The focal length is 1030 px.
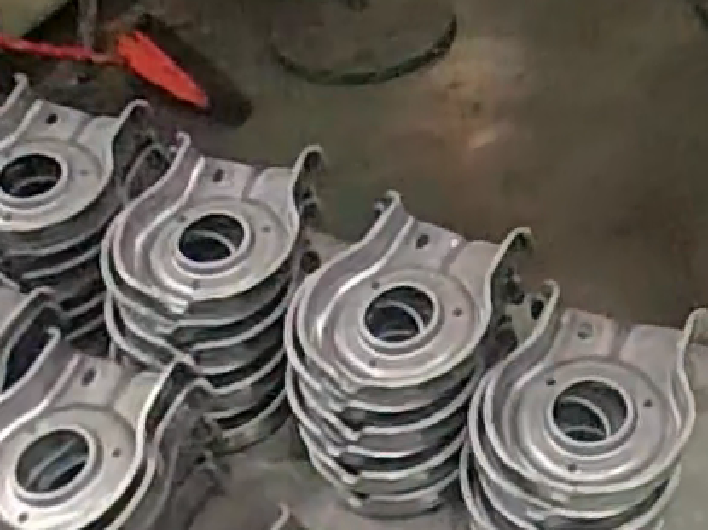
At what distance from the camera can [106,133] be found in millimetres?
703

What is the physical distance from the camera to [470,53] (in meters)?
2.573

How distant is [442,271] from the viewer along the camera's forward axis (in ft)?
1.904

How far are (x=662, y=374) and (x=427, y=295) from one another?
136 mm

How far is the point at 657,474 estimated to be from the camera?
0.483 meters

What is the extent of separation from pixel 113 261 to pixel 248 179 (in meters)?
0.102

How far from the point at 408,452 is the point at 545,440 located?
3.04 inches

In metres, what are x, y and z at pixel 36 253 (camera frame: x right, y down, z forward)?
(-0.187, -0.006, 0.652)

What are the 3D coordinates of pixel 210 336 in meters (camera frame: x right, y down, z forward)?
(-0.078, 0.041, 0.592)

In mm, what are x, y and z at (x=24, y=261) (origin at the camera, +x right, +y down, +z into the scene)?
(-195, -1, 657)

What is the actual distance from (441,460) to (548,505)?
0.080 metres

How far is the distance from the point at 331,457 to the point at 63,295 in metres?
0.212

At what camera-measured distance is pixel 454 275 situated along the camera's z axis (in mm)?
578

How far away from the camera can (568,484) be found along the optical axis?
1.621 ft

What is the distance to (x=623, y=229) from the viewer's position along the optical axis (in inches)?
80.47

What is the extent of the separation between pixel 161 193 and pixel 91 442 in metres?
0.167

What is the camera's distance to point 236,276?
0.597 m

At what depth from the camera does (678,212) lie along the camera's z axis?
2036 mm
